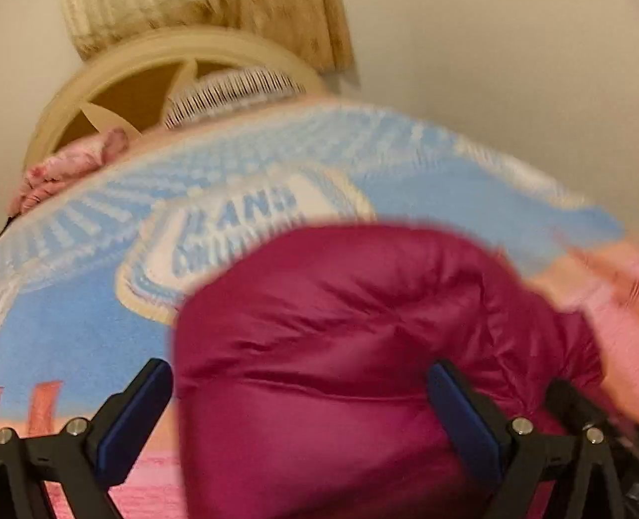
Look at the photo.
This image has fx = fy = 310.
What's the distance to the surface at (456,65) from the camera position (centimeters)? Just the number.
123.8
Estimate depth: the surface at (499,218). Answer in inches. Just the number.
12.2
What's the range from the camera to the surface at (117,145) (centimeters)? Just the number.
99.1
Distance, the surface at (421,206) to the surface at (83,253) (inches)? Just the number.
19.6
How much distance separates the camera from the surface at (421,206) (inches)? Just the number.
13.6
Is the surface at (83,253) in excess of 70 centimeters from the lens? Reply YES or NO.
NO
